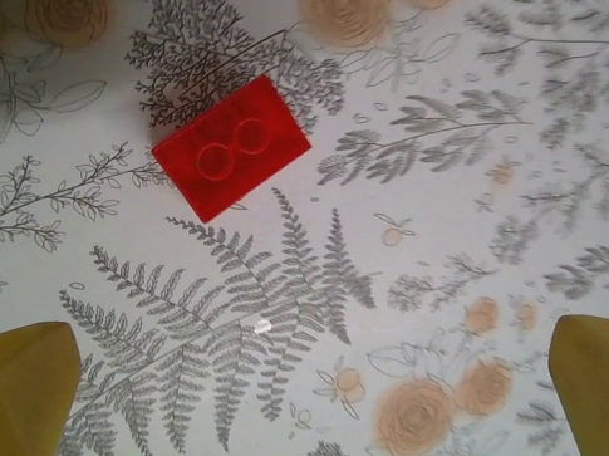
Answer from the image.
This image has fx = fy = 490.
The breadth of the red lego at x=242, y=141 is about 0.031 metres.
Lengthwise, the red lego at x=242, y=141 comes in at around 0.048 metres.
